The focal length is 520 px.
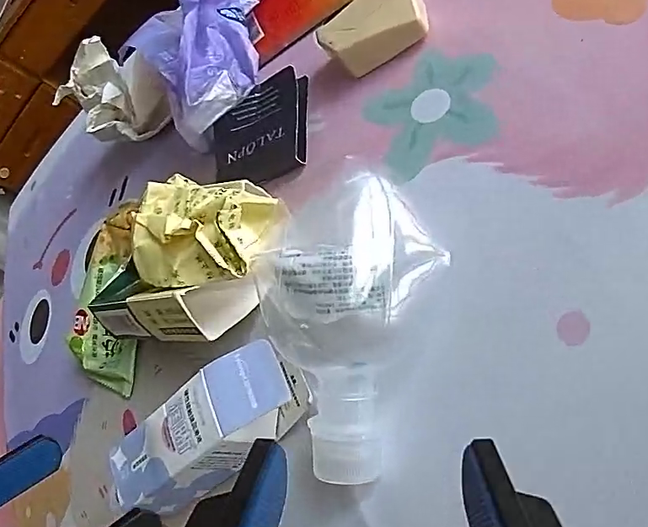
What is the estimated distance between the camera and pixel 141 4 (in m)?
1.263

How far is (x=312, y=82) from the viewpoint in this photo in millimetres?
322

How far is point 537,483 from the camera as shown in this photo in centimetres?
16.8

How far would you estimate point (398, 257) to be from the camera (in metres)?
0.229

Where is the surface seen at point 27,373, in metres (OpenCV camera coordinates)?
(-0.293, 0.099, 0.438)

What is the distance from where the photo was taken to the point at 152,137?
42.0 cm

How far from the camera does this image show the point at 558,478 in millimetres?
164

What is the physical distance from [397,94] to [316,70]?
7.3 cm

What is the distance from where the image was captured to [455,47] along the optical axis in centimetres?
26.5

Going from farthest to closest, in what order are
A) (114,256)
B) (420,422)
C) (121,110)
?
(121,110) > (114,256) > (420,422)

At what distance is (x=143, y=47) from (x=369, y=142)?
18.0 cm

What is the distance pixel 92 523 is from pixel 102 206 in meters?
0.269

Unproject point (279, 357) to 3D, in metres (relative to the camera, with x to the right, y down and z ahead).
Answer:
(-0.021, 0.044, 0.239)

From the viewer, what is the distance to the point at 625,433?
15.6 centimetres

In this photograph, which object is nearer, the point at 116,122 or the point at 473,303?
the point at 473,303

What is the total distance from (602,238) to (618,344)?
4.4 cm

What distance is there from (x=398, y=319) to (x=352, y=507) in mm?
86

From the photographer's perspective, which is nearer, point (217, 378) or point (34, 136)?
point (217, 378)

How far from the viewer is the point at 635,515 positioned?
5.61 inches

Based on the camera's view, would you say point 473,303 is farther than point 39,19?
No

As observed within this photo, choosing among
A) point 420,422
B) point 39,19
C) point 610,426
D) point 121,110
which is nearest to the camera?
point 610,426

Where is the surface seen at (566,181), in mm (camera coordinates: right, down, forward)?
(103, -37, 203)

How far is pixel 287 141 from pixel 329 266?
0.106 meters
